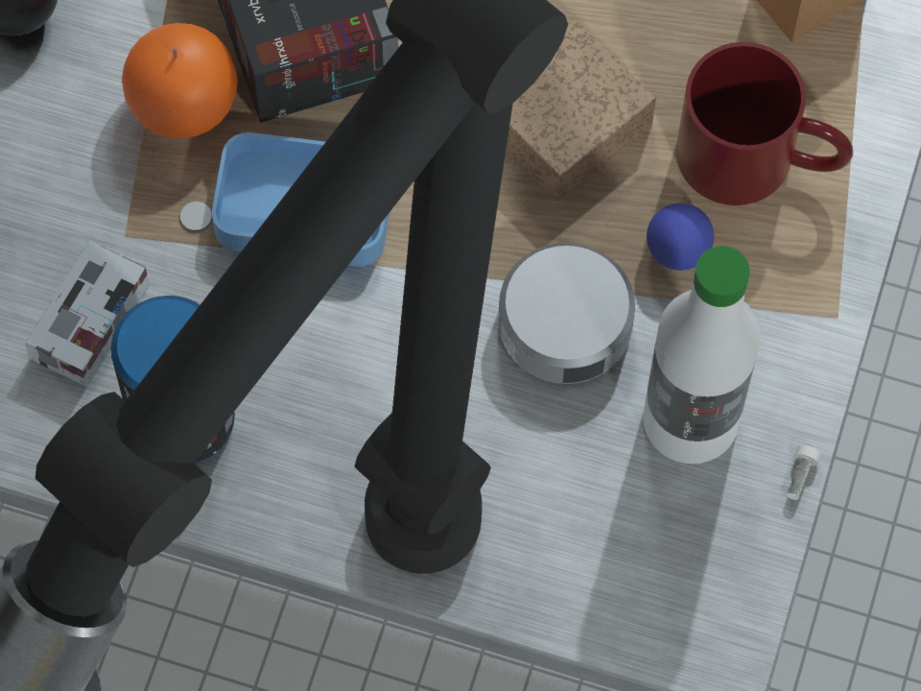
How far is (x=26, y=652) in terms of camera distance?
141.5cm

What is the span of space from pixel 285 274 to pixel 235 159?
0.633 meters

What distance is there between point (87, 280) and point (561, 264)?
0.975 ft

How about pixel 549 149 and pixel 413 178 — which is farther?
pixel 549 149

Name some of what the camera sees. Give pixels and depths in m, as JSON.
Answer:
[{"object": "bottle", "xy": [703, 362], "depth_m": 1.761}, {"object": "mug", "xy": [748, 125], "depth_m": 1.985}]

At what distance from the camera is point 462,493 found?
178.6cm

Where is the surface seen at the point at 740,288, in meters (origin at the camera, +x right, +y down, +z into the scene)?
(0.155, -0.032, 1.694)

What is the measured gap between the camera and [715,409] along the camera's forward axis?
5.955 ft

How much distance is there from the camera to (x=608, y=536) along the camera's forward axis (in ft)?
6.175

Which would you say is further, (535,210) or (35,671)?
(535,210)

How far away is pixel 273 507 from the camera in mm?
1888

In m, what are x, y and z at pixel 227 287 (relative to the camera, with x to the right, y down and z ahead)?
(-0.104, -0.026, 1.360)

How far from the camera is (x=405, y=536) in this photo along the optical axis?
184.4 cm

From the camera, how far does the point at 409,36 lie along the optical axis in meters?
1.342

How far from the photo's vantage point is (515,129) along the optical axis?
1.944 meters

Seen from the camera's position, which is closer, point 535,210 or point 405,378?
point 405,378

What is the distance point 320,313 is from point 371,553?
16.3 cm

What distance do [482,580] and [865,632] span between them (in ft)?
2.681
